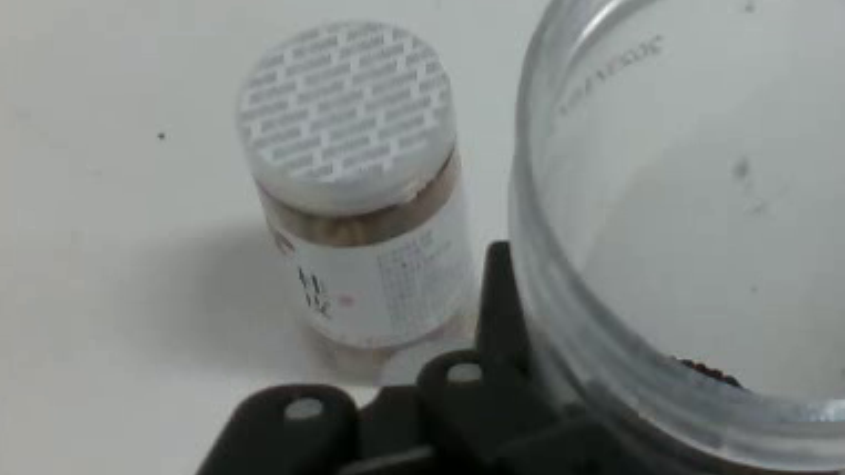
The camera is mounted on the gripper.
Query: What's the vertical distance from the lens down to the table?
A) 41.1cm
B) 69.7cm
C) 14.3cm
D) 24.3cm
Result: A)
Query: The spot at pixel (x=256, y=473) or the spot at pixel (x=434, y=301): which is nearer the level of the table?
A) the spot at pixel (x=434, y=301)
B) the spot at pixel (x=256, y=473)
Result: A)
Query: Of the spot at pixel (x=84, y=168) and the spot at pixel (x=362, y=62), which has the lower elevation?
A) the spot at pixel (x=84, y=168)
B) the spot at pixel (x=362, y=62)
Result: A)
